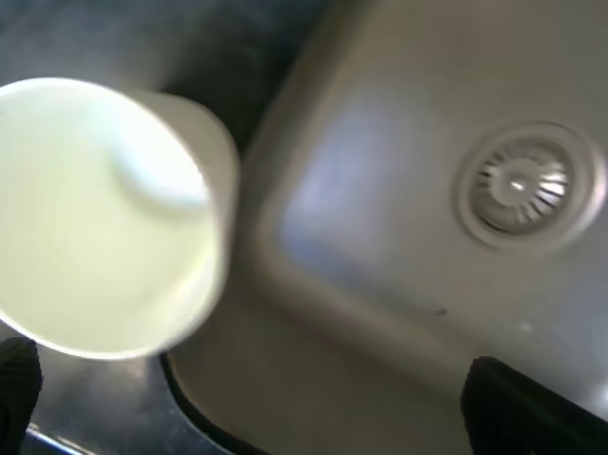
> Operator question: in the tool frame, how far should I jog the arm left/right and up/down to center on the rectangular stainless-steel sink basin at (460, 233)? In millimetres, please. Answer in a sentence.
The in-plane displacement from the gripper axis to the rectangular stainless-steel sink basin at (460, 233) amounts to 88 millimetres right and 21 millimetres down.
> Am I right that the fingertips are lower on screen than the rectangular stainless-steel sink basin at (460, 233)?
Yes.
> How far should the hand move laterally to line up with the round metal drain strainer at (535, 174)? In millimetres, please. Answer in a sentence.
Centering the tool tip on the round metal drain strainer at (535, 174) calls for a sideways translation of 114 millimetres right.
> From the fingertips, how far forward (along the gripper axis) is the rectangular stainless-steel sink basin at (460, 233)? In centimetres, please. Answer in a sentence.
Ignoring sideways offset, the rectangular stainless-steel sink basin at (460, 233) is ahead of the fingertips along the gripper's pointing direction by 9.1 centimetres.
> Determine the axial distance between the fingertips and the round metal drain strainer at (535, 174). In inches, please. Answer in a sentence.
The forward distance from the fingertips along the tool axis to the round metal drain strainer at (535, 174) is 3.7 inches.
